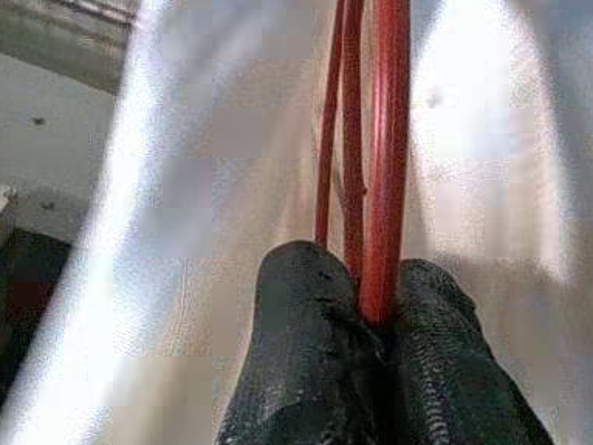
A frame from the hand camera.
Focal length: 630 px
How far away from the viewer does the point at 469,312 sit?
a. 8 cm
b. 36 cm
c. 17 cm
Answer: a.
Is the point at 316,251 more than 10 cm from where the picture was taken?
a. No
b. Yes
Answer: a.
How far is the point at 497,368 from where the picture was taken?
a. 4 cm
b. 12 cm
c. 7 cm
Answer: c.
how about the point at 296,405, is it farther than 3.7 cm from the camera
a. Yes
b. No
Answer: a.
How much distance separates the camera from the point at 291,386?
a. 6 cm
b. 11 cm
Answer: a.
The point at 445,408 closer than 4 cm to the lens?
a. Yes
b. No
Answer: b.
